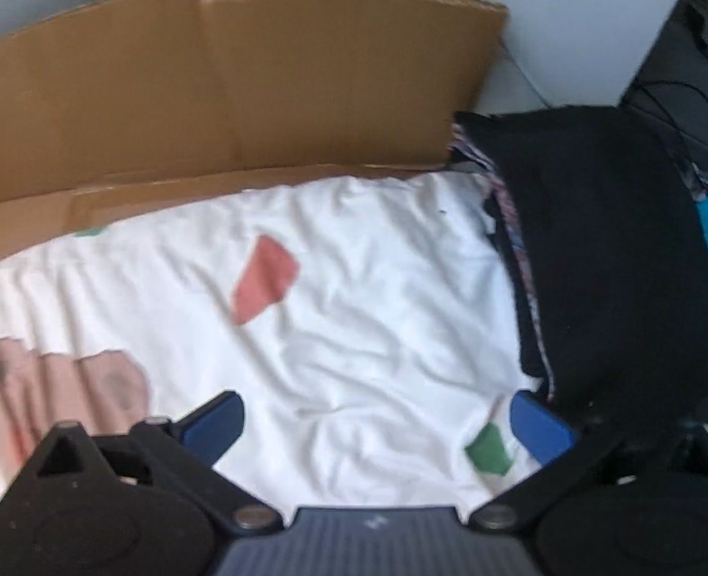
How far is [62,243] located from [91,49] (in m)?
0.200

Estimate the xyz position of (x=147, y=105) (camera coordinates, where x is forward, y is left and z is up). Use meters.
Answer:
(0.369, 0.220, 0.191)

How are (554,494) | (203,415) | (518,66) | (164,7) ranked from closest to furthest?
(554,494) < (203,415) < (164,7) < (518,66)

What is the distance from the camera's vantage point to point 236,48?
1.032 feet

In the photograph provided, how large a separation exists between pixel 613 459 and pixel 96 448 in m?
0.118

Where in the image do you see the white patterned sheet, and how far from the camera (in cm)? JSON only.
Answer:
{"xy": [325, 294], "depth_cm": 34.8}

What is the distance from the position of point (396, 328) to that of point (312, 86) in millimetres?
236

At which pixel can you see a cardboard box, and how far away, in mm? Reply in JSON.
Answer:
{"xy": [202, 88], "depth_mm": 357}

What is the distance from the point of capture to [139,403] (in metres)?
0.290

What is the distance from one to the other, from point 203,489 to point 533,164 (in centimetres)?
33.7

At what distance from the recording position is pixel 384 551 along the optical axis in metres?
0.051

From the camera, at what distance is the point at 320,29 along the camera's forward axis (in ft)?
0.984

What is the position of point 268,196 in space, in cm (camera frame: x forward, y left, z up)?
(39.0, 8.4, 8.8)

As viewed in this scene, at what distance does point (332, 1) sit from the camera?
0.274 m

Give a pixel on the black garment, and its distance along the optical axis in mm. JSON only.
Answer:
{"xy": [614, 250], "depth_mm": 294}

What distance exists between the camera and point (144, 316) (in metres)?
0.327

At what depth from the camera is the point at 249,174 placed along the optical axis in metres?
0.430

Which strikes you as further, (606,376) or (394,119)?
(394,119)

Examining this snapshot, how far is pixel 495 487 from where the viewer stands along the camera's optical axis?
0.277 m

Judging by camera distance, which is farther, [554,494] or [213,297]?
[213,297]
